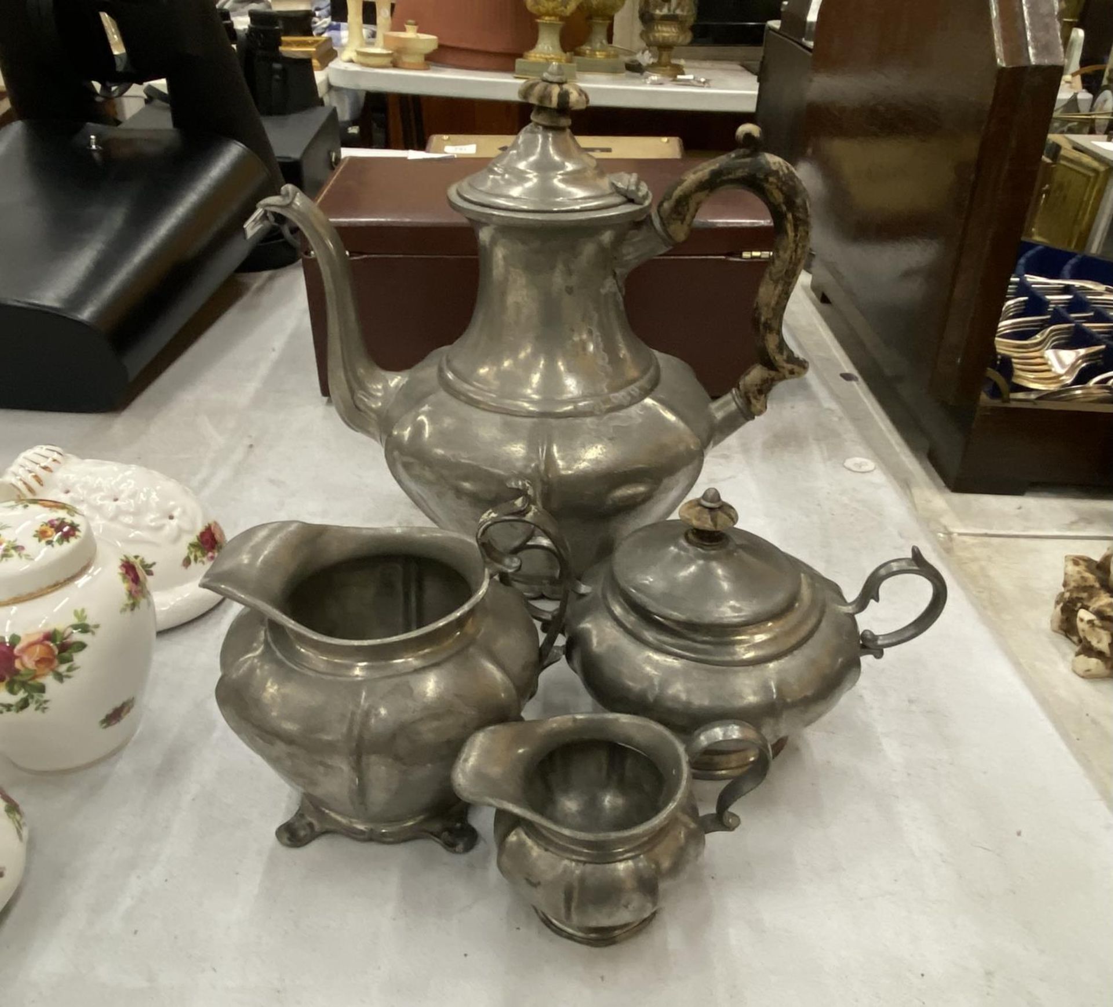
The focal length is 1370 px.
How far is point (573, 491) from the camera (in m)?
0.688
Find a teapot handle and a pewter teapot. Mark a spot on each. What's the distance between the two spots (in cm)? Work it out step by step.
Teapot handle: at (775, 278), depth ~ 70.2 cm
Pewter teapot: at (562, 341), depth ~ 69.7 cm
Offset across the image ~ 11.4 cm
Depth offset = 70.2 - 69.7 = 0.5 cm
Distance = sqrt(offset across the image**2 + depth offset**2) = sqrt(11.4**2 + 0.5**2) = 11.4 cm
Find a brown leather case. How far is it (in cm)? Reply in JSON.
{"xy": [446, 272], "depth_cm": 93.1}
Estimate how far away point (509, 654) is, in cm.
61.1
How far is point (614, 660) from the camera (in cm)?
62.7
